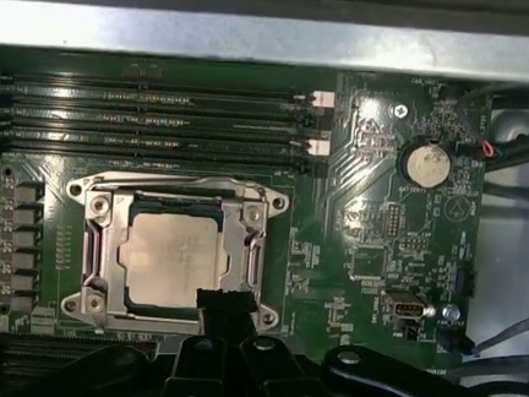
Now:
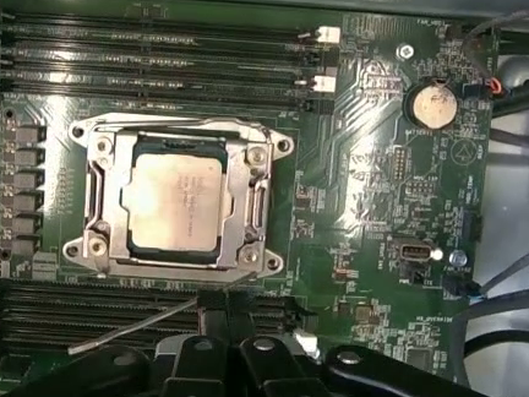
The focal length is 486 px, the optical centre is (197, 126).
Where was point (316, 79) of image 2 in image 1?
[311, 142]
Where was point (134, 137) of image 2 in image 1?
[130, 197]
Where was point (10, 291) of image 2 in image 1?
[9, 346]
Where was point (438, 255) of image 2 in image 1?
[432, 312]
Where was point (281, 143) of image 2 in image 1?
[276, 201]
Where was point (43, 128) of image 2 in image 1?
[41, 185]
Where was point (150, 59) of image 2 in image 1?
[146, 118]
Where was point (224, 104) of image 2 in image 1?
[220, 163]
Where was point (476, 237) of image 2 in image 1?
[470, 292]
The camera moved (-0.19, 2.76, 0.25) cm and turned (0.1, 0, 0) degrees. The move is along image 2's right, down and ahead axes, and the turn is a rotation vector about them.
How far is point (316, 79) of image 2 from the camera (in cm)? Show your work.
In image 1: (311, 142)
Lens distortion: small
Without the rotation = (311, 142) rotated by (-0.1, 0, 0) degrees = (311, 143)
Disparity in y = 143 - 79 = 64 px
Pixels from centre = 143 - 126 = 17 px
Depth = (focal length × move down - pixels from centre × move ahead) / disparity = (486 × 2.76 - 17 × 0.25) / 64 = (1341.36 - 4.25) / 64 = 1337.11 / 64 = 20.9 cm
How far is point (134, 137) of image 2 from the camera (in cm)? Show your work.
In image 1: (130, 197)
Lens distortion: small
Without the rotation = (130, 197) rotated by (-0.1, 0, 0) degrees = (130, 198)
Disparity in y = 198 - 137 = 61 px
Pixels from centre = 198 - 126 = 72 px
Depth = (focal length × move down - pixels from centre × move ahead) / disparity = (486 × 2.76 - 72 × 0.25) / 61 = (1341.36 - 18) / 61 = 1323.36 / 61 = 21.7 cm
